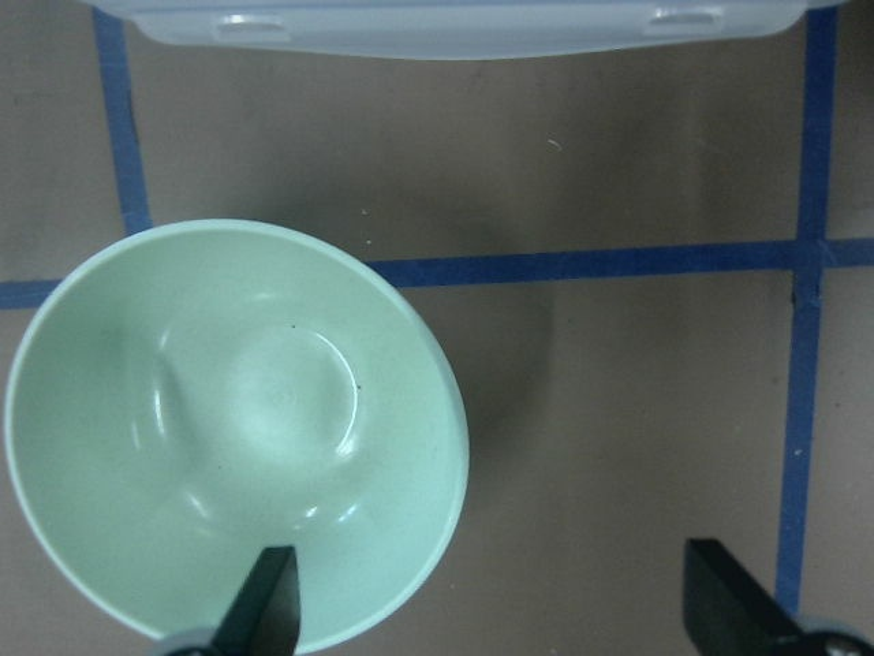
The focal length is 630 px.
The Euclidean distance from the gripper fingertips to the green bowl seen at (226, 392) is 12.0 centimetres.
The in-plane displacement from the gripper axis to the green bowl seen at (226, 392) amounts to 9.0 centimetres to the left and 2.9 centimetres up.
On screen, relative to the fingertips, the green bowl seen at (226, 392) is higher.
